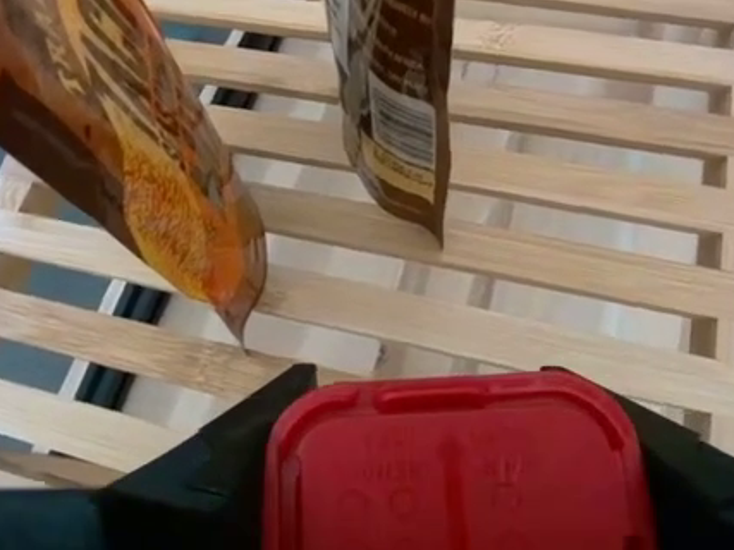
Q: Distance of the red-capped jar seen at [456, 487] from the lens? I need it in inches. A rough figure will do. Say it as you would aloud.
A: three inches
